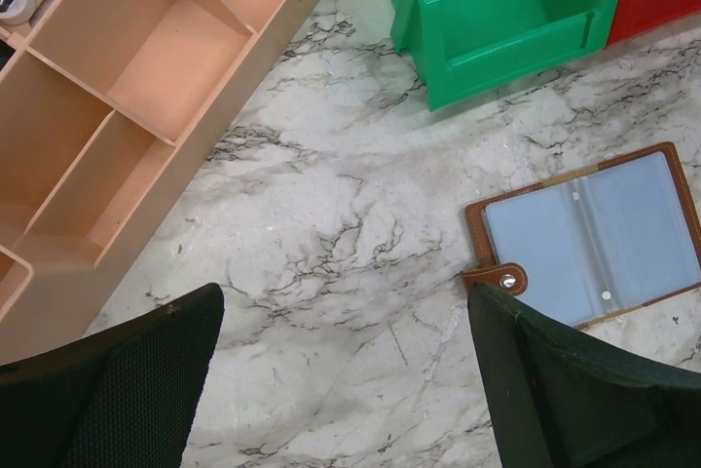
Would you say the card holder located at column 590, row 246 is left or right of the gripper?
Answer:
right
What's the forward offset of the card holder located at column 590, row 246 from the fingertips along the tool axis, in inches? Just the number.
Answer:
3.8
